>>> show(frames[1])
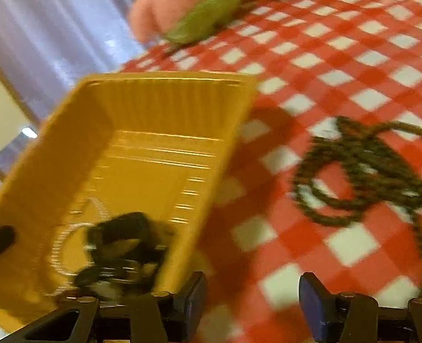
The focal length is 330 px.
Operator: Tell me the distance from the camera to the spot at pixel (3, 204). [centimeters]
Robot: It's 27.2 centimeters away.
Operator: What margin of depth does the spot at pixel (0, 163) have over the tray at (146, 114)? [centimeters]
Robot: Depth difference is 106.9 centimeters.
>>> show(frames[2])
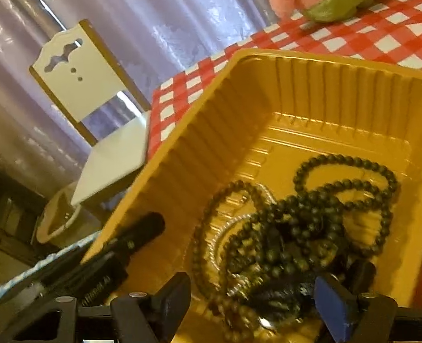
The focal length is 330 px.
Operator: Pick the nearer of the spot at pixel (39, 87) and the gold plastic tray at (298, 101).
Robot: The nearer one is the gold plastic tray at (298, 101).
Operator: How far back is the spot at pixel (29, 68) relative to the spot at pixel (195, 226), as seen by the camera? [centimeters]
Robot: 102.6 centimeters.
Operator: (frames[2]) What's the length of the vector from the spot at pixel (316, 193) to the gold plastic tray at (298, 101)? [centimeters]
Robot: About 10.8 centimeters, straight-line.
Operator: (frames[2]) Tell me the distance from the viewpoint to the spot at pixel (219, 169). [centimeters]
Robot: Close to 31.1 centimeters.
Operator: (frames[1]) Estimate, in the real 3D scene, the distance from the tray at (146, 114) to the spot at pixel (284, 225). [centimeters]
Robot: That's roughly 19.7 centimeters.
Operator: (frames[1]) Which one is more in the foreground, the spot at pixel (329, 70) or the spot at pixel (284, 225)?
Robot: The spot at pixel (284, 225) is closer.
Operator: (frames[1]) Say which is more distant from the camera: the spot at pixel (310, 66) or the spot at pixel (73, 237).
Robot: The spot at pixel (310, 66) is further away.
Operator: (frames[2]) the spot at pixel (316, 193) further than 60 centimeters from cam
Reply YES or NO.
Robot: NO.
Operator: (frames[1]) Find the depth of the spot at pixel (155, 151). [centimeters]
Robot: I'd say 35.1 centimeters.
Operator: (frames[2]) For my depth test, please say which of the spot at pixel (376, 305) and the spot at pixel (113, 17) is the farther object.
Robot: The spot at pixel (113, 17).
